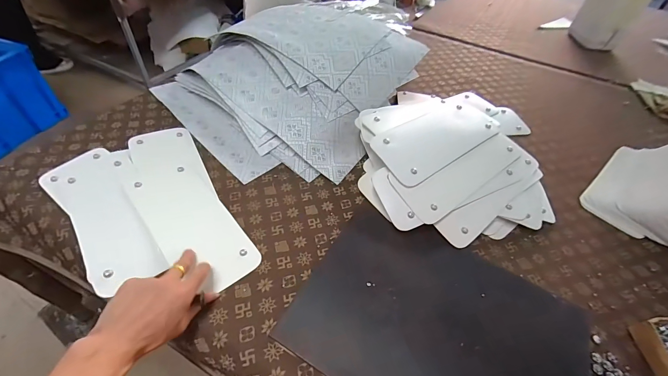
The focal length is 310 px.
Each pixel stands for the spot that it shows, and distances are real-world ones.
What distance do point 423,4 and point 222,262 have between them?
4.585 ft

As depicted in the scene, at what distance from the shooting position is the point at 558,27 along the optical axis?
123.7 centimetres

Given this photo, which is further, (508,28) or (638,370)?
(508,28)

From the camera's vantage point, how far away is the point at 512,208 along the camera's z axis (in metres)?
0.569

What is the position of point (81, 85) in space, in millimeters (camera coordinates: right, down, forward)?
(-1577, -642, 1932)

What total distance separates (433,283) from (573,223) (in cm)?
33.1

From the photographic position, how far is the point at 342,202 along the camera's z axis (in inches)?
23.61

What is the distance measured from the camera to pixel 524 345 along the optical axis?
445 millimetres

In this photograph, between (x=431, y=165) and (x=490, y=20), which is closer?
(x=431, y=165)

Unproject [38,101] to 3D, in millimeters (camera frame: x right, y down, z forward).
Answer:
(-1540, -453, 1615)

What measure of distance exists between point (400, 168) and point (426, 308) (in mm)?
232

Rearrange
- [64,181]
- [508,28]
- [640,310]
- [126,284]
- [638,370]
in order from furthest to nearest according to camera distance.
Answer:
[508,28] > [64,181] > [640,310] > [638,370] > [126,284]

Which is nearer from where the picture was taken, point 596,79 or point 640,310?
point 640,310

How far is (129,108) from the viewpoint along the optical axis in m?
0.731

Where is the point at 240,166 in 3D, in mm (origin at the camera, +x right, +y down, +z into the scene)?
(-194, -45, 642)

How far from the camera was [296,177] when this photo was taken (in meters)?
0.632

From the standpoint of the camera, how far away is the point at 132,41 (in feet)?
5.349

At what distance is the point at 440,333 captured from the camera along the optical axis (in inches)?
17.64

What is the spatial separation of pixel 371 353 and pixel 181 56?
2.291m

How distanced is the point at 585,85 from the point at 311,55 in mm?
905

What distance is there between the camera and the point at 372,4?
36.47 inches

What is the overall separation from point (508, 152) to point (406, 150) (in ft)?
0.730

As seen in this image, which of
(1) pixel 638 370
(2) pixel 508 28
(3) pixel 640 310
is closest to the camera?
(1) pixel 638 370
